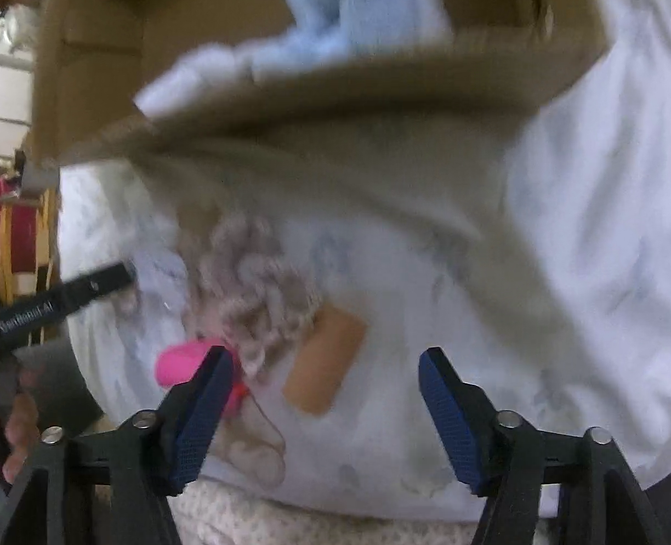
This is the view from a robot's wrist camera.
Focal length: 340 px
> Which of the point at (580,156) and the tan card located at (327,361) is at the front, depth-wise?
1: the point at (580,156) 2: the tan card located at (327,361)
1: the point at (580,156)
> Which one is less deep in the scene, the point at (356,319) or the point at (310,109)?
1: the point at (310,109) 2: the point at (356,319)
1: the point at (310,109)
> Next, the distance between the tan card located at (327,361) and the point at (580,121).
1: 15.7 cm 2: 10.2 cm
1: 15.7 cm
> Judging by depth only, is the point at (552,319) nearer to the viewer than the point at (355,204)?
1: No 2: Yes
2: Yes
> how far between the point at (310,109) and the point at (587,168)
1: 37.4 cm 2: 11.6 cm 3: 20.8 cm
2: 11.6 cm
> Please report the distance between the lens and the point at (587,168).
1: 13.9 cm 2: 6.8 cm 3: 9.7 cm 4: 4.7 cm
3: 9.7 cm
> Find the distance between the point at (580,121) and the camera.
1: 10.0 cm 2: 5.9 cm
1: 10.0 cm
